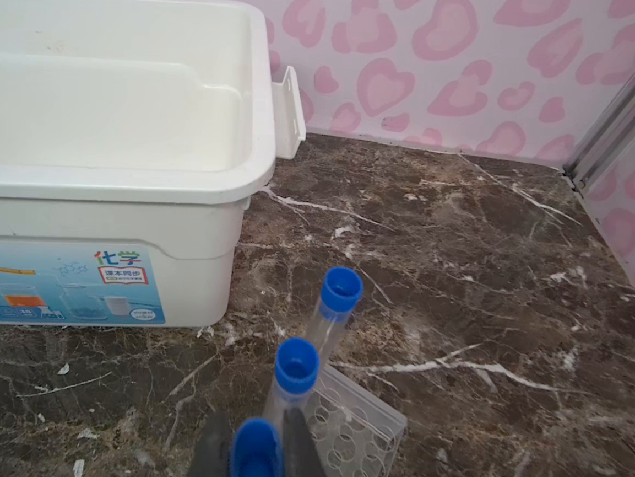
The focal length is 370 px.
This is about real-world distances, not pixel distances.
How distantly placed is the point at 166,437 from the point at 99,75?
30.1 centimetres

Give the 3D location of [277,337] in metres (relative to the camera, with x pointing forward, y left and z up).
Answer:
(0.314, 0.036, -0.078)

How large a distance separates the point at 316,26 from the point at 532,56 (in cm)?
26.3

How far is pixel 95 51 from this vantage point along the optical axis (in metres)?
0.30

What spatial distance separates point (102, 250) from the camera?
0.658 ft

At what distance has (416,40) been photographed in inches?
18.68

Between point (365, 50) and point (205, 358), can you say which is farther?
point (365, 50)

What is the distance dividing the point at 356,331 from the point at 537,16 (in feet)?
1.31

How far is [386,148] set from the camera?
1.700ft

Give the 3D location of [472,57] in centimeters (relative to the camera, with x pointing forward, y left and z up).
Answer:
(49.2, -18.7, 21.1)

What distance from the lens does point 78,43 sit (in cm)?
29.6

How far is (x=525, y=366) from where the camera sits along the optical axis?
349 mm

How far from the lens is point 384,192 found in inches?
18.07

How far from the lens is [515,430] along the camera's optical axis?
31.2cm

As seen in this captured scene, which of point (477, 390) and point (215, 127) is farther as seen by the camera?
point (215, 127)

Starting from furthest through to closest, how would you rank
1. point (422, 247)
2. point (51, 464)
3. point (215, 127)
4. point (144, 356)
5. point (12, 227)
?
point (422, 247) > point (215, 127) > point (144, 356) > point (51, 464) > point (12, 227)

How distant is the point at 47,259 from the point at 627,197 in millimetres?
649

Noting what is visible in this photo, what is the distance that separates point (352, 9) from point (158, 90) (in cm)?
25.3

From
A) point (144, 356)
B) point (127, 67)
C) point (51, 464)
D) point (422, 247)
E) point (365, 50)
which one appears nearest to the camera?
point (51, 464)

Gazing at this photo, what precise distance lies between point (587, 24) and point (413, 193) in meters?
0.26

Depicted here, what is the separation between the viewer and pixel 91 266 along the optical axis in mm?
211

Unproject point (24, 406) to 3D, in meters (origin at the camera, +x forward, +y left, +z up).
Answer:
(0.236, 0.209, -0.113)

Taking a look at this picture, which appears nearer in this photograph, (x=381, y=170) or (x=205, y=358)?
(x=205, y=358)
